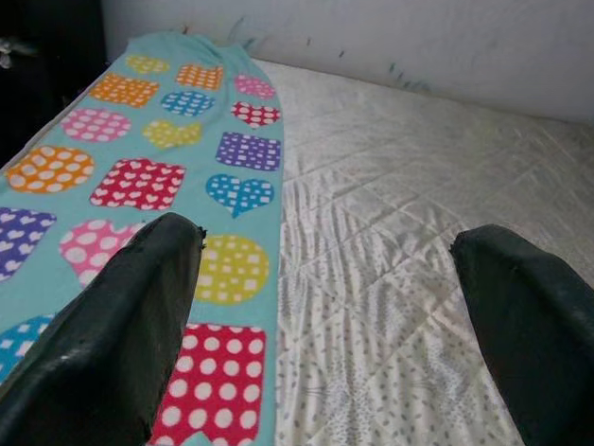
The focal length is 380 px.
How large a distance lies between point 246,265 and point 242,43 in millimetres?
941

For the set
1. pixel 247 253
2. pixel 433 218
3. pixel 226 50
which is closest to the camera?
pixel 247 253

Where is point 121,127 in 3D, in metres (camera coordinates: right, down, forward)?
(-0.353, -0.192, 0.774)

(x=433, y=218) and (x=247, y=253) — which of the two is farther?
(x=433, y=218)

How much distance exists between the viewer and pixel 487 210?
0.821 metres

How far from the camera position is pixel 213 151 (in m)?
0.778

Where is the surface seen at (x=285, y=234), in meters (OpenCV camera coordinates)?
(-0.019, 0.019, 0.638)

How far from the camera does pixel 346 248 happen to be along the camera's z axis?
641 millimetres

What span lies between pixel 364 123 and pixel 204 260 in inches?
25.72

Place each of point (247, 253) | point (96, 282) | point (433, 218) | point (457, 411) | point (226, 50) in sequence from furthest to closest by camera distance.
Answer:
point (226, 50), point (433, 218), point (247, 253), point (457, 411), point (96, 282)

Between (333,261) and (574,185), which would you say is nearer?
(333,261)

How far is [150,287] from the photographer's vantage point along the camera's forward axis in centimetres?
6.9

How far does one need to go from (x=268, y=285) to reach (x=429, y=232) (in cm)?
34.4

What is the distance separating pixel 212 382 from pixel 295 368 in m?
0.098

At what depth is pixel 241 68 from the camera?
1.103m

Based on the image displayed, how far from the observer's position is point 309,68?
4.242 feet

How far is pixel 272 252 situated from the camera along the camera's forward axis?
1.964 feet

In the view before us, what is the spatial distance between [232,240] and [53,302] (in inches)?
9.64

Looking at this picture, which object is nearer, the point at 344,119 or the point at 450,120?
the point at 344,119

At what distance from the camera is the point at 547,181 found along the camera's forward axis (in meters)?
0.992

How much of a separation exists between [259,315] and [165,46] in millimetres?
922

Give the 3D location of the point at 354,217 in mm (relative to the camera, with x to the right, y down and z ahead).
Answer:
(106, -10, 711)

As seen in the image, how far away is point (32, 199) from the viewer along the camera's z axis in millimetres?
586
